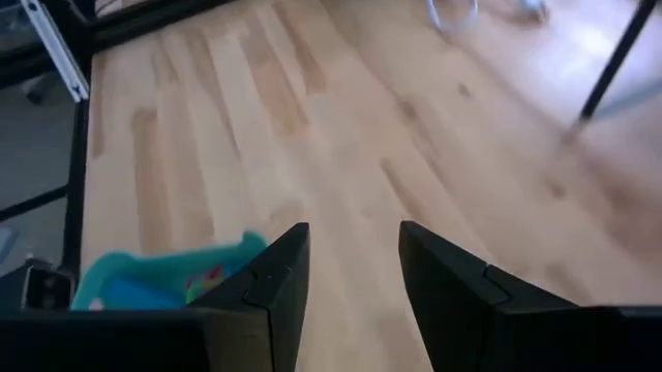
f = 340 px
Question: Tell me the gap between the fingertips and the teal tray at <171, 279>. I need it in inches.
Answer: The gap is 9.6 inches.

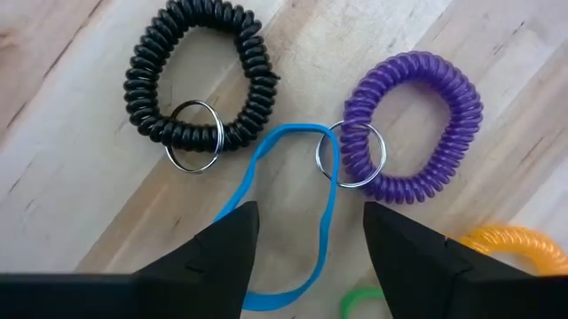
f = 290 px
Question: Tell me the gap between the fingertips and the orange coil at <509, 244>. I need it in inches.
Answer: The gap is 3.0 inches.

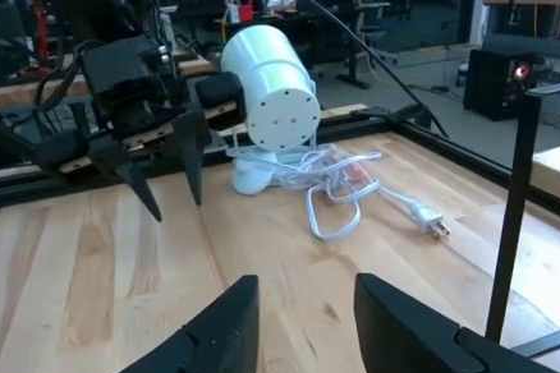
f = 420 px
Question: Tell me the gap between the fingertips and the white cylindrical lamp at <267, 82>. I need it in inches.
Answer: The gap is 16.2 inches.

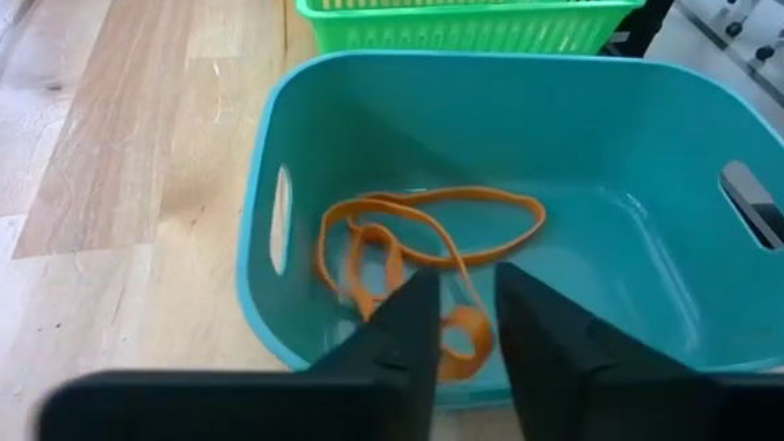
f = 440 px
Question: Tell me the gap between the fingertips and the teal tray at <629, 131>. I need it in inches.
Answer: The gap is 3.7 inches.

